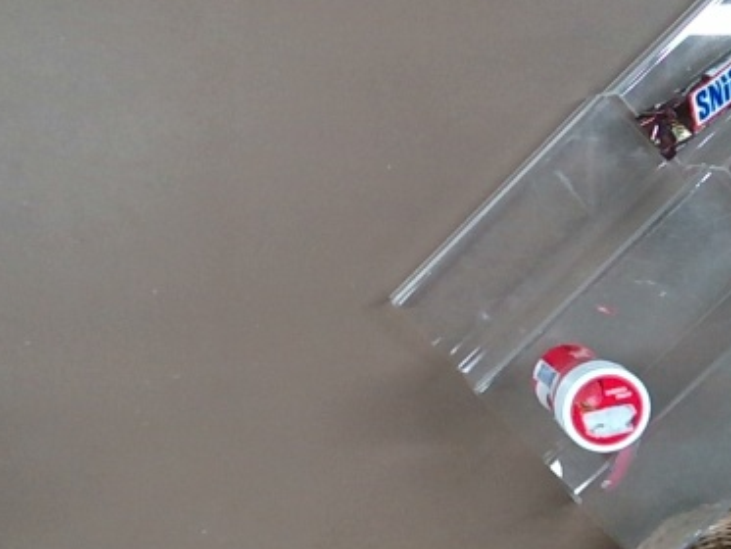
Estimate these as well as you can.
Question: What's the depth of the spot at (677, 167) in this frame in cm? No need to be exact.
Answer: 60 cm

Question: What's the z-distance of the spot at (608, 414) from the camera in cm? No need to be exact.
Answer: 43 cm

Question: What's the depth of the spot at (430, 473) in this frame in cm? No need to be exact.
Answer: 62 cm

